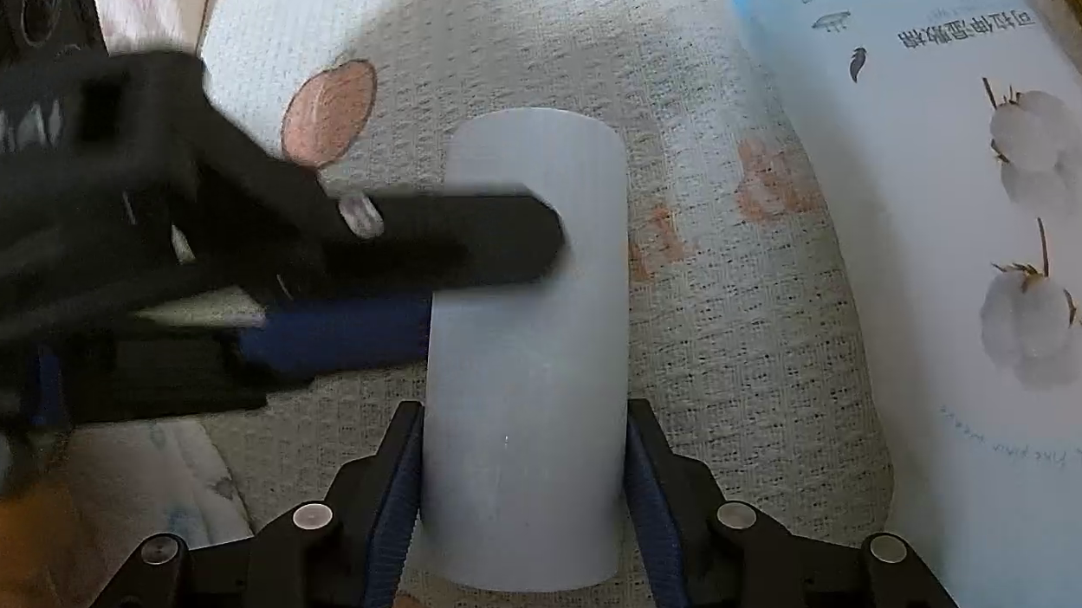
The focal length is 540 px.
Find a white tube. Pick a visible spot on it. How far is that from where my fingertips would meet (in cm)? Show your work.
Where the fingertips would meet: pixel (508, 422), depth ≈ 12.9 cm
White tube: pixel (527, 368), depth ≈ 9.8 cm
Forward = object depth − fingertip depth = 9.8 − 12.9 = -3.1 cm
Right of the fingertips ≈ 0.3 cm
Down from the fingertips ≈ -1.9 cm
Total distance = √(forward² + right² + down²) = √((-3.1)² + 0.3² + (-1.9)²) = 3.6 cm
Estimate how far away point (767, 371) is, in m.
0.116
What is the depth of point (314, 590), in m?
0.063
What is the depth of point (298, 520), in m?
0.074
